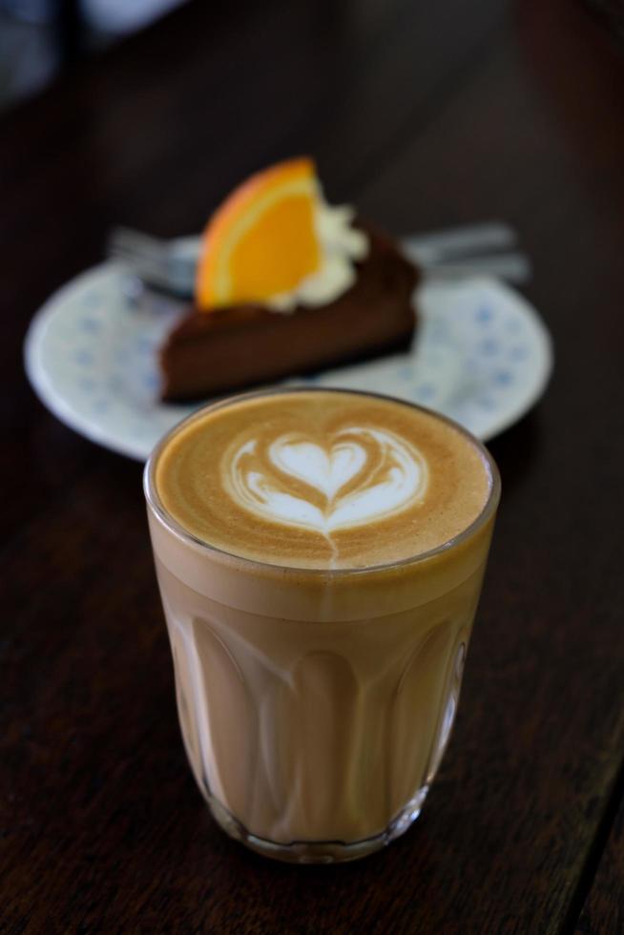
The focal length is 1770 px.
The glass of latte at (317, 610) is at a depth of 0.403 m.
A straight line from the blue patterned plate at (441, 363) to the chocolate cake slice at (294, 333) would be 0.064 m long.
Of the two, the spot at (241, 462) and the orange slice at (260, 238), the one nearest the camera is the spot at (241, 462).
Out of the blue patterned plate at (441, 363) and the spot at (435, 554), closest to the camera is the spot at (435, 554).
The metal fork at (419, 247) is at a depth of 0.676 m.
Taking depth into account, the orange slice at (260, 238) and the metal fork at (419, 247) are 0.081 m apart.
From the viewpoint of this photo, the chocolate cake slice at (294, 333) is 0.659 m away.
